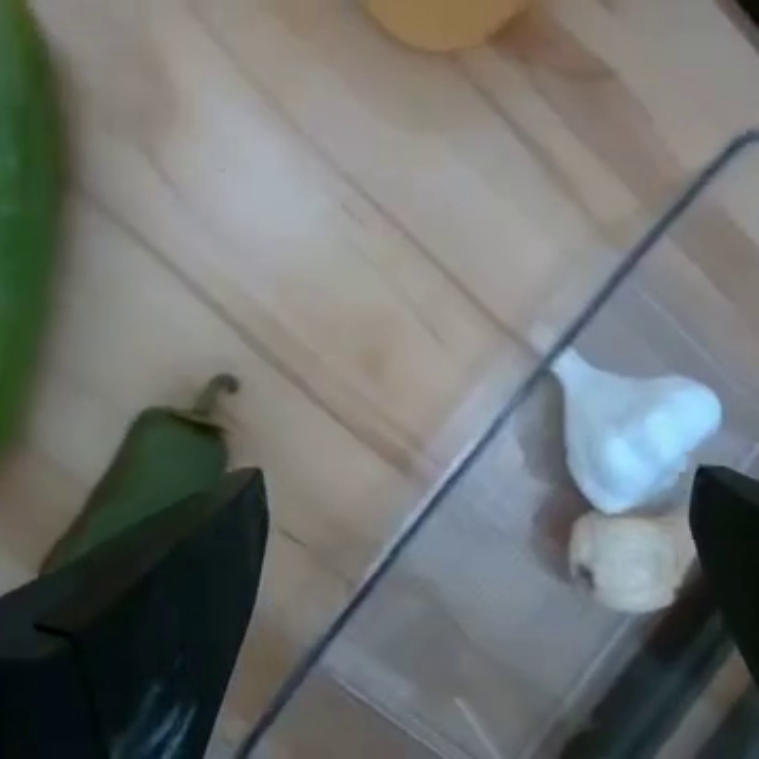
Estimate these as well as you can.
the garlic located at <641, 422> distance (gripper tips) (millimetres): 143
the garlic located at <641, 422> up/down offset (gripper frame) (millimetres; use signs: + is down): 39
